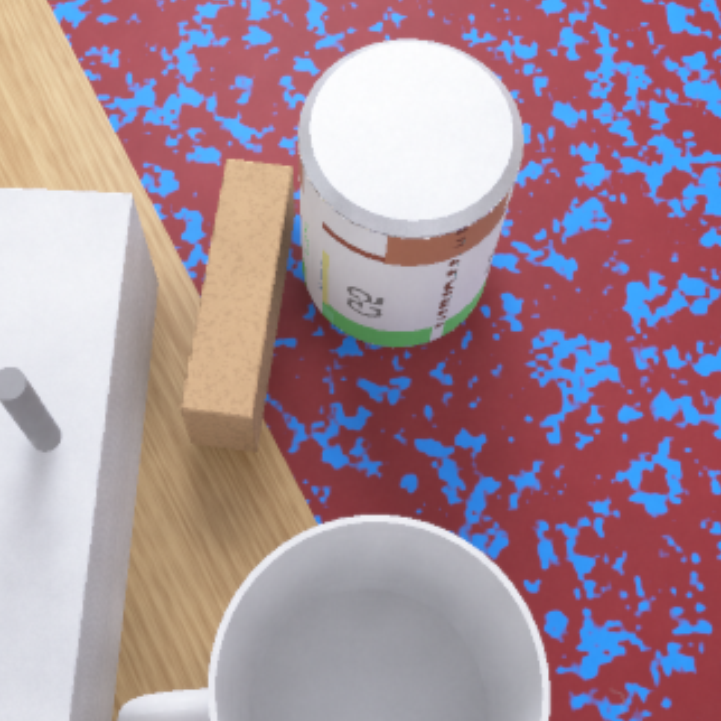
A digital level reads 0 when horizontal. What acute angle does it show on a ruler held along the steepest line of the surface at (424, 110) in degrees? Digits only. 0
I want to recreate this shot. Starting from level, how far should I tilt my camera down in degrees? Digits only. 71
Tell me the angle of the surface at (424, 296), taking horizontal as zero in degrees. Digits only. 90
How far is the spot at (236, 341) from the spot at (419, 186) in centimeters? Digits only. 9.4
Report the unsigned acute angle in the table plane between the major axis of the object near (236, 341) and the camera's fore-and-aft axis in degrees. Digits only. 3
